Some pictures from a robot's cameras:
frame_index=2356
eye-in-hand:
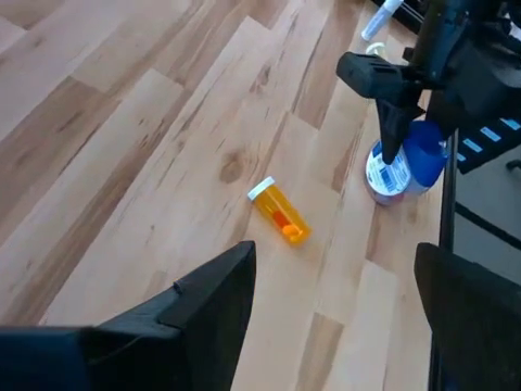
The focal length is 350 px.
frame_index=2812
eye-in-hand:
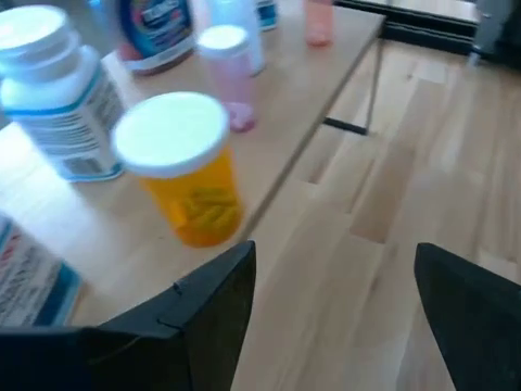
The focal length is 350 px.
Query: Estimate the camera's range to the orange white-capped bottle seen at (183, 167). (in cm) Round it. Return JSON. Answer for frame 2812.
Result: {"result_cm": 13}
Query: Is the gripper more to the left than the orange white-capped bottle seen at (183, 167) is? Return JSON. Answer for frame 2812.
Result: {"result": false}
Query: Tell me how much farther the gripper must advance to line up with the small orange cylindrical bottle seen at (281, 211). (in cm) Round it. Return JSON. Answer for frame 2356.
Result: {"result_cm": 20}
